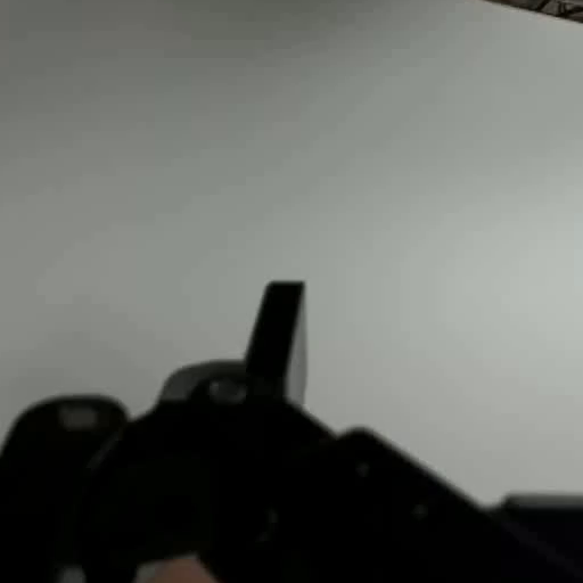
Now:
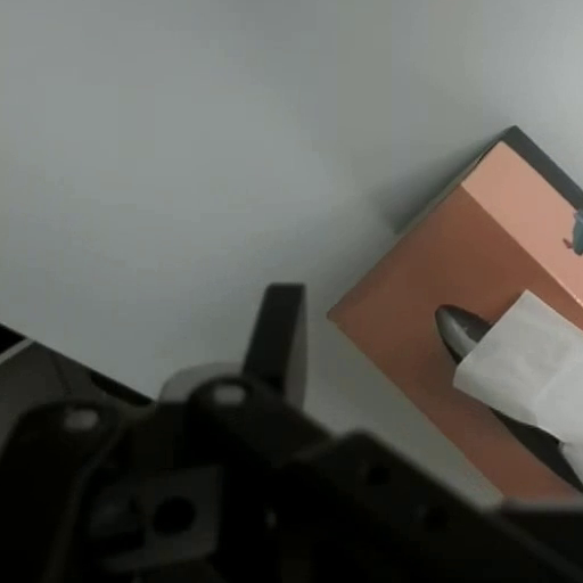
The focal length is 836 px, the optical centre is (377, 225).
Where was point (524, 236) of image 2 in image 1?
hidden
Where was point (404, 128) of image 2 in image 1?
hidden
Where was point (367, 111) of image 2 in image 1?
hidden
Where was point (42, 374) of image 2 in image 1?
out of view
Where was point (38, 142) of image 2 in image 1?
out of view
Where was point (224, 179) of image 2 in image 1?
hidden
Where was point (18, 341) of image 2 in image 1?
out of view
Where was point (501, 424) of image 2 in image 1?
out of view
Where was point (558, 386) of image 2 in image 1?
out of view
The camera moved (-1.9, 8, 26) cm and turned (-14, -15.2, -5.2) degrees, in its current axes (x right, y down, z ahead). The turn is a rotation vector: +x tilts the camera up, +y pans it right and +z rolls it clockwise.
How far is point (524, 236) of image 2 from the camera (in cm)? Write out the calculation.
Same point in image 1: hidden, so can't triangulate
Estimated depth ≈ 41.5 cm
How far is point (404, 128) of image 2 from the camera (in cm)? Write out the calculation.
Same point in image 1: hidden, so can't triangulate
Estimated depth ≈ 53.6 cm
